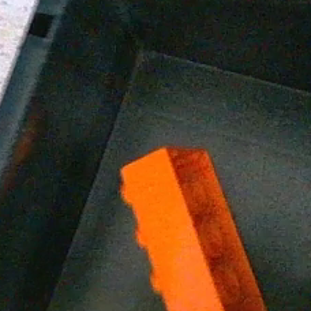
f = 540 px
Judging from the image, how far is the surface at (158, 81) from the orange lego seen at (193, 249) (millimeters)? 79 millimeters
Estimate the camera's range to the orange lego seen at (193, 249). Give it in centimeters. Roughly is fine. 17 centimeters
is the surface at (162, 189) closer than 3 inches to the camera No
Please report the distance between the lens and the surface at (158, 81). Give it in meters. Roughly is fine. 0.22 meters
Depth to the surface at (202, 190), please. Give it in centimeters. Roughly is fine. 18 centimeters
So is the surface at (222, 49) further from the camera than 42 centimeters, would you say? No
